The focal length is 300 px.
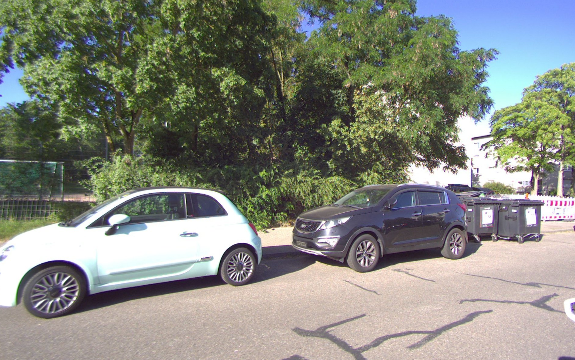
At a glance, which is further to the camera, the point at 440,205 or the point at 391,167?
the point at 391,167

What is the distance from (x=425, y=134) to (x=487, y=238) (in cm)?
483

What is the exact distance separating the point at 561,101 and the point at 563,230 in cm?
3316

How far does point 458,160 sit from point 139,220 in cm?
1345

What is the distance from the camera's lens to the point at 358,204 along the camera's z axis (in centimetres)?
592

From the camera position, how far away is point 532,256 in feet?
22.0

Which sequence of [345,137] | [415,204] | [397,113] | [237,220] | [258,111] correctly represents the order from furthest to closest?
[397,113] → [345,137] → [258,111] → [415,204] → [237,220]

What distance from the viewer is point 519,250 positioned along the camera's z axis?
737 cm

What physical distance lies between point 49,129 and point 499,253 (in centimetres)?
1463

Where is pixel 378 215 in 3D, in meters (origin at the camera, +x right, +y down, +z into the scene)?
(1.80, 0.67, 5.85)

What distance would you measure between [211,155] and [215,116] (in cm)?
134

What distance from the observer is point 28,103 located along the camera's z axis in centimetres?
887

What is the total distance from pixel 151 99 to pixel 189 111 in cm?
95

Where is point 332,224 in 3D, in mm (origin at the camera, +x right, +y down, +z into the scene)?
(833, 787, 5528)

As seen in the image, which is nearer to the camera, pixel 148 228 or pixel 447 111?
pixel 148 228

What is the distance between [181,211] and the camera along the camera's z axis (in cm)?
432

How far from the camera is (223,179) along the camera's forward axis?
979 centimetres

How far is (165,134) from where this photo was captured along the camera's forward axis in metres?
14.8

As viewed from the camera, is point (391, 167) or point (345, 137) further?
point (391, 167)

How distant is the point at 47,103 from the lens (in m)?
9.18

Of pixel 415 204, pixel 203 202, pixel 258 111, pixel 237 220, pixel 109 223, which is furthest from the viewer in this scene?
pixel 258 111

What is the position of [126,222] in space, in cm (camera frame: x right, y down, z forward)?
(-211, 54, 393)

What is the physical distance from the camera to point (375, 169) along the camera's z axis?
11.8 m
